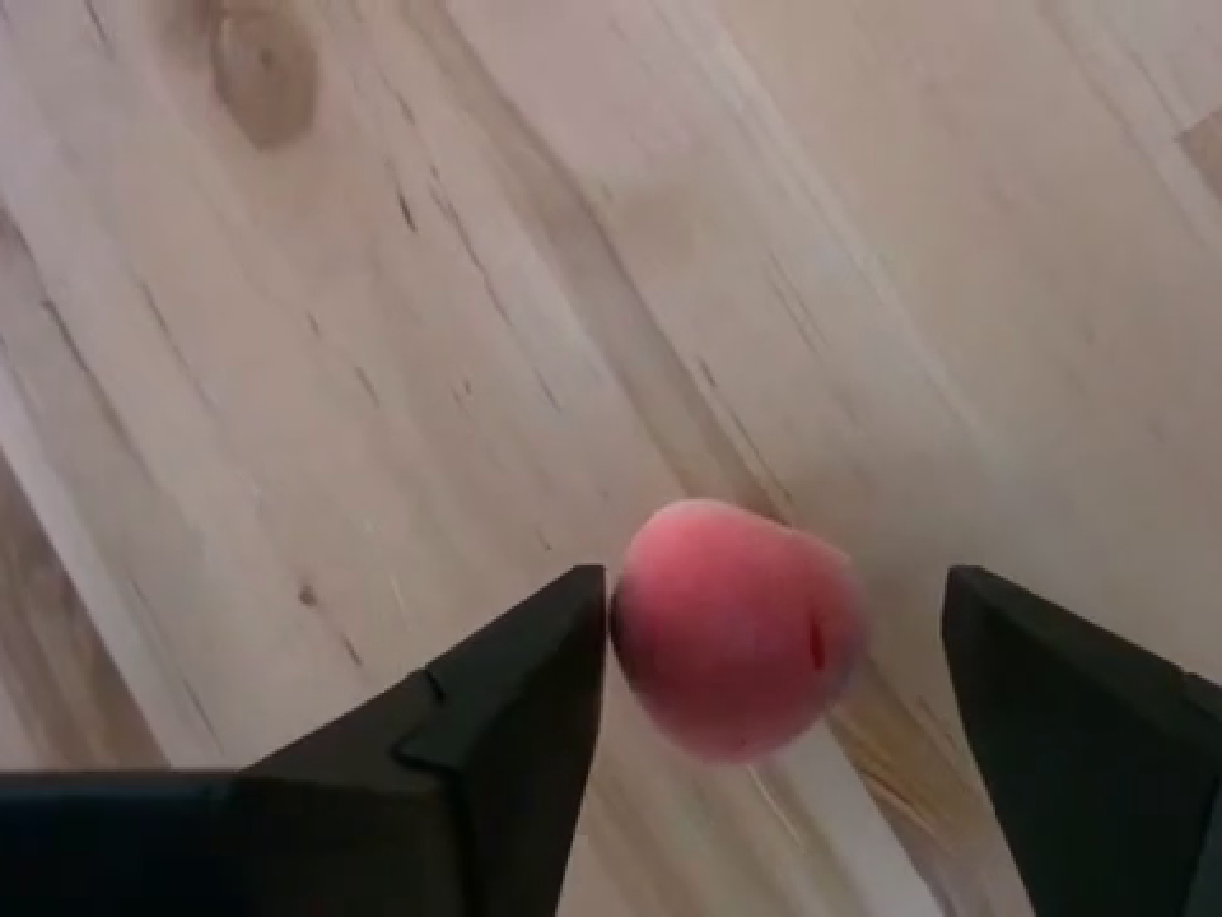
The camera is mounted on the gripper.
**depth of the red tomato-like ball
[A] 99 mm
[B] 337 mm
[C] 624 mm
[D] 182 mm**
[A]

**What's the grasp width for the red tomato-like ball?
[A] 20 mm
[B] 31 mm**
[B]

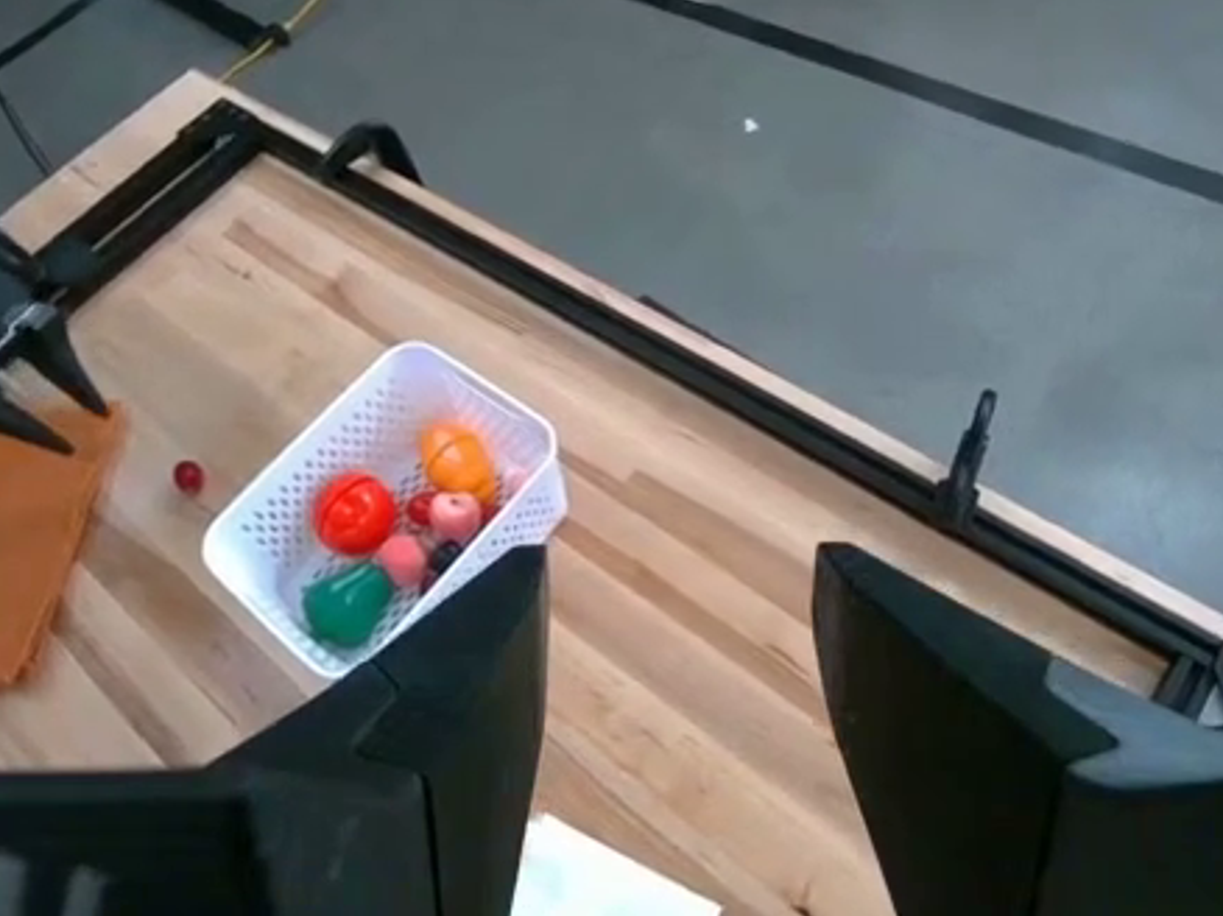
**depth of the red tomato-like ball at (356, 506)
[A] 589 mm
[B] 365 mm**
[A]

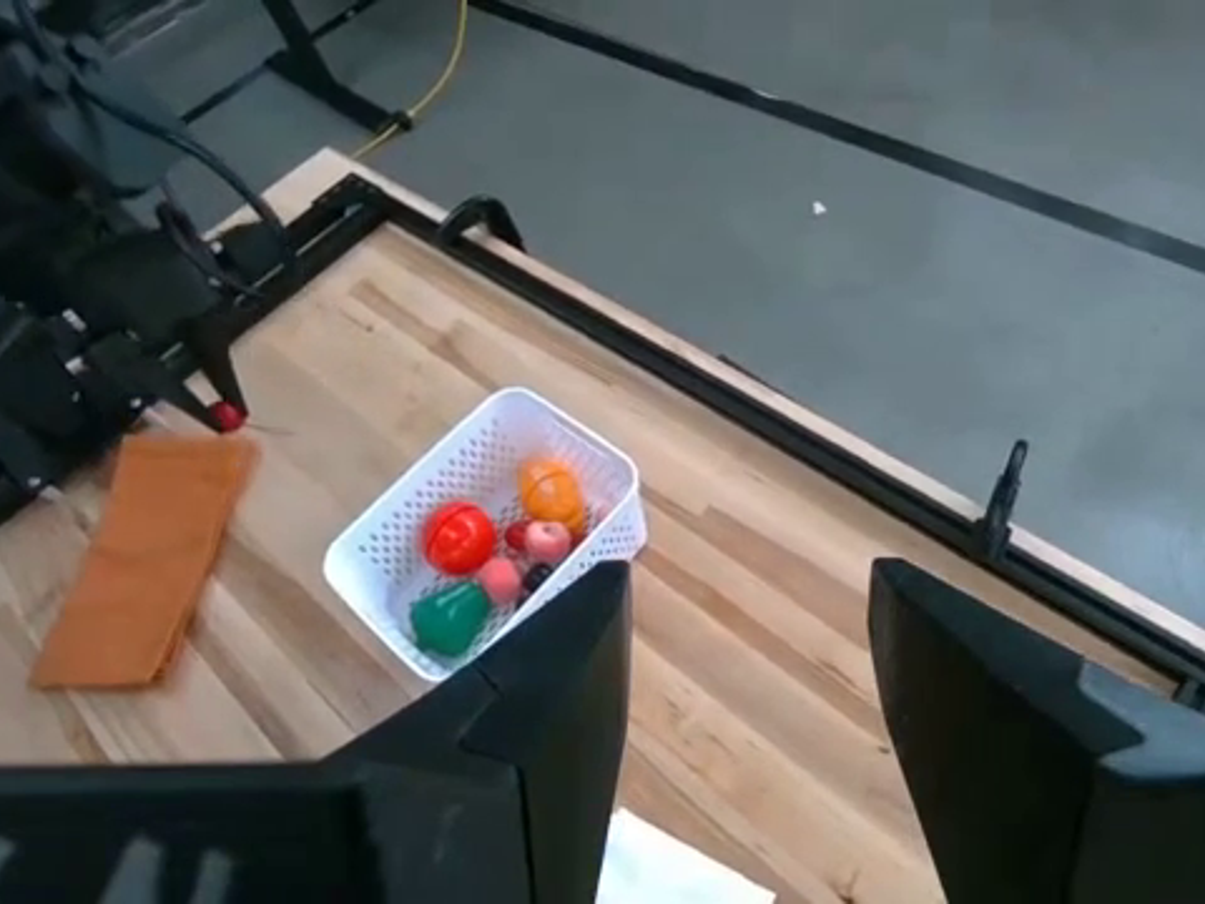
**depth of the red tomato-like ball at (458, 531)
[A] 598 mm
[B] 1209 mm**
[A]

